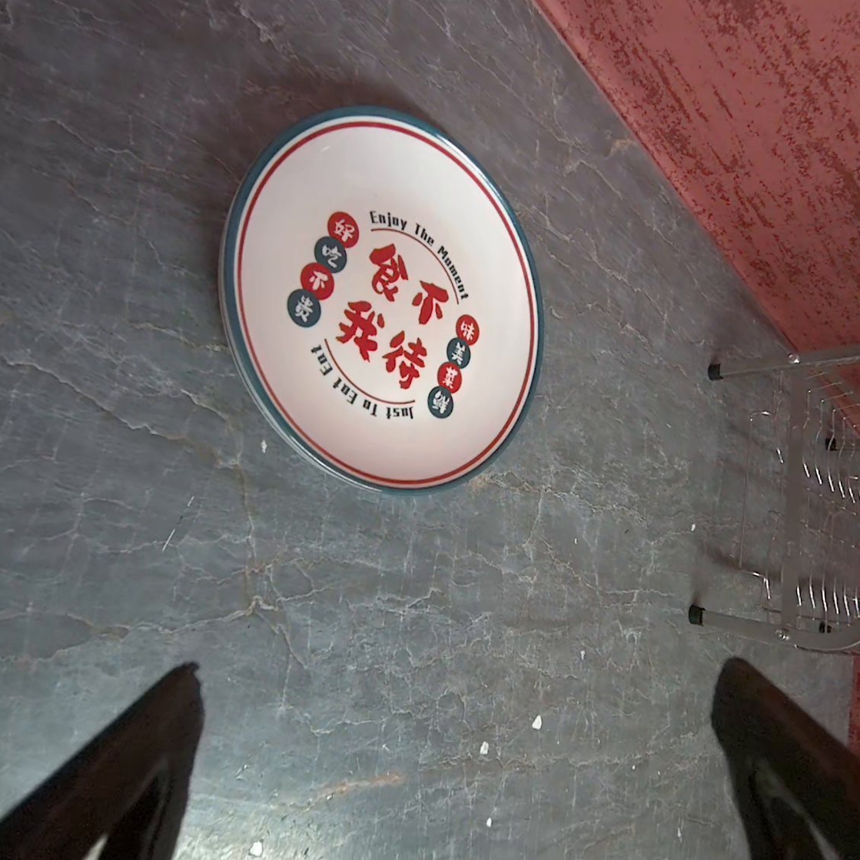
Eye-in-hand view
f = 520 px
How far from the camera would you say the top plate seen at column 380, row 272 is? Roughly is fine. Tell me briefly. Depth: 30 cm.
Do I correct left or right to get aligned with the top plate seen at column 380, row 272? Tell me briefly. Left, no doubt.
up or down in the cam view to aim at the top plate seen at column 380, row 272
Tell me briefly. Up, in the image.
